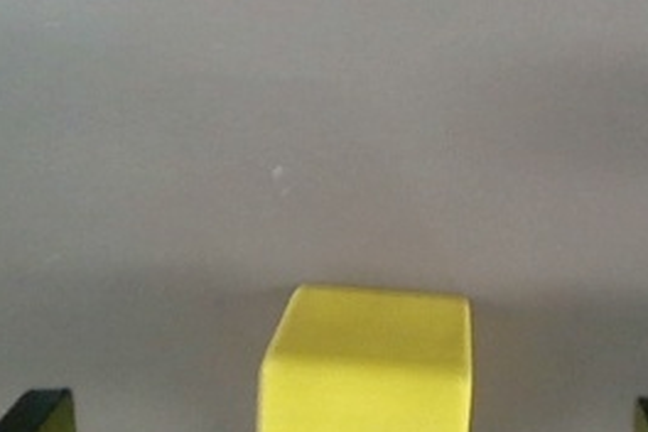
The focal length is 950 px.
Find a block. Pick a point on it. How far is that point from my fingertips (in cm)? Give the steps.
Where the fingertips would meet: at (363, 420), depth ≈ 16.4 cm
Block: at (366, 420), depth ≈ 22.1 cm
Forward = object depth − fingertip depth = 22.1 − 16.4 = 5.7 cm
Right of the fingertips ≈ -0.3 cm
Down from the fingertips ≈ 2.1 cm
Distance = √(forward² + right² + down²) = √(5.7² + (-0.3)² + 2.1²) = 6.1 cm
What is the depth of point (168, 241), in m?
0.27
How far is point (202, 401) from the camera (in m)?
0.27
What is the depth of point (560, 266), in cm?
26.4
